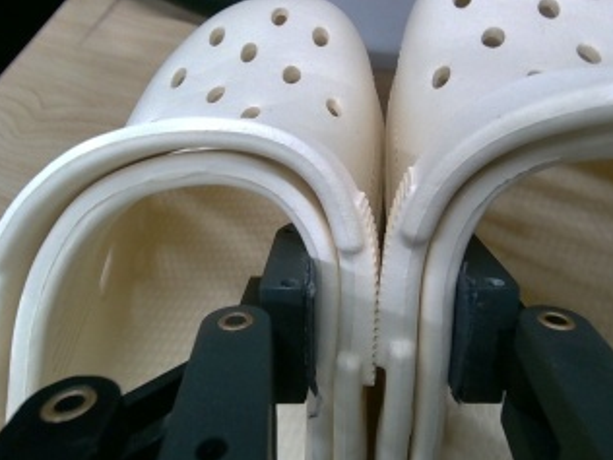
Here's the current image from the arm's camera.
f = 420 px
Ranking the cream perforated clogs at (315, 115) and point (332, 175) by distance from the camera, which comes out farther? The cream perforated clogs at (315, 115) is farther.
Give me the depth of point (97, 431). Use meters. 0.053 m from the camera.
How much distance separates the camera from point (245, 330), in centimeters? The camera is 6.7 cm from point (245, 330).
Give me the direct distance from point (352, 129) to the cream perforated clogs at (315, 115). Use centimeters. Roughly 1.2 cm in a straight line.
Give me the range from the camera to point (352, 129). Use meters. Approximately 0.107 m.
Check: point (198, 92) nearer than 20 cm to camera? Yep.
